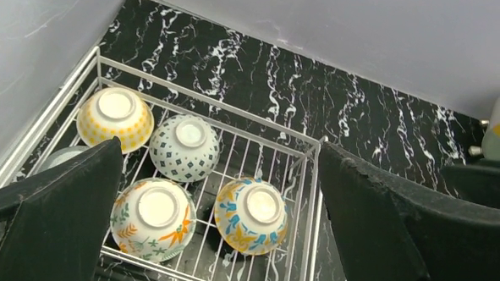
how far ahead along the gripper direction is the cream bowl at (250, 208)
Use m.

Estimated 0.109 m.

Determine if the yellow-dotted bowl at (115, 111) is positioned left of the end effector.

Yes.

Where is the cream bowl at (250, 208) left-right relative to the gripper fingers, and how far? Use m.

Probably 0.040 m right.

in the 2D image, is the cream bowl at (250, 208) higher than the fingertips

No.

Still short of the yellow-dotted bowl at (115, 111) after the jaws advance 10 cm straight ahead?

Yes.

